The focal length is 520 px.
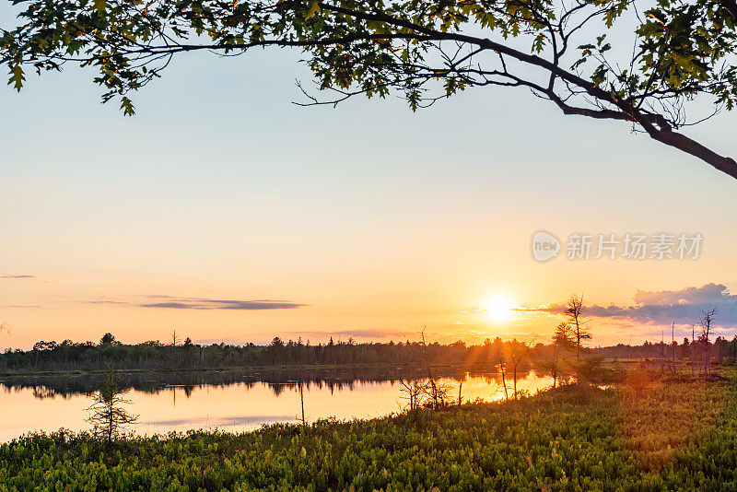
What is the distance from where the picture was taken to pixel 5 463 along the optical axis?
62.2 feet

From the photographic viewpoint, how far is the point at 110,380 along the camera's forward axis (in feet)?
92.4

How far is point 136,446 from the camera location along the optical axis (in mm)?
24469

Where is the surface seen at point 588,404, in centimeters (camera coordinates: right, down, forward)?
(1270, 913, 2977)

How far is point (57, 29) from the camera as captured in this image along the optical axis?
4672 millimetres

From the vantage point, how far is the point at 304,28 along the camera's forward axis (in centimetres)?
584

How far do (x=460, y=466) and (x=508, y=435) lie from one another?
5018 millimetres

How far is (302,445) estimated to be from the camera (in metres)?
18.8

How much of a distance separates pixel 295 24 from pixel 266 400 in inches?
2523

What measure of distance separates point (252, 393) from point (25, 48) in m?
73.7

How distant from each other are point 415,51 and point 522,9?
1500mm

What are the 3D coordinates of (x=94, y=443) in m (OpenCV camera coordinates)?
(-13.30, 9.59, 24.98)

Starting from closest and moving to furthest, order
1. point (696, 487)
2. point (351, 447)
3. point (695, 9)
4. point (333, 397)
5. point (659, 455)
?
1. point (695, 9)
2. point (696, 487)
3. point (659, 455)
4. point (351, 447)
5. point (333, 397)

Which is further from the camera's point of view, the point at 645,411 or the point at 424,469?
the point at 645,411

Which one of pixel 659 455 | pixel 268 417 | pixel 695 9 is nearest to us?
pixel 695 9

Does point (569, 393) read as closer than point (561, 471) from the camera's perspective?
No

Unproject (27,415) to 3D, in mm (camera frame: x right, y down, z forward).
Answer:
(-35538, 17601, 53625)

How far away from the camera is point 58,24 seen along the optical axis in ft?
14.8

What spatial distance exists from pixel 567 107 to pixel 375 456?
11205mm

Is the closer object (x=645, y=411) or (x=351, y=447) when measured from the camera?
(x=351, y=447)

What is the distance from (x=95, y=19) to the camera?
4906 millimetres

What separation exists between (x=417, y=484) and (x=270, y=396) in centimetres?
6146

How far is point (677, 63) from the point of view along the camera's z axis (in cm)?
535
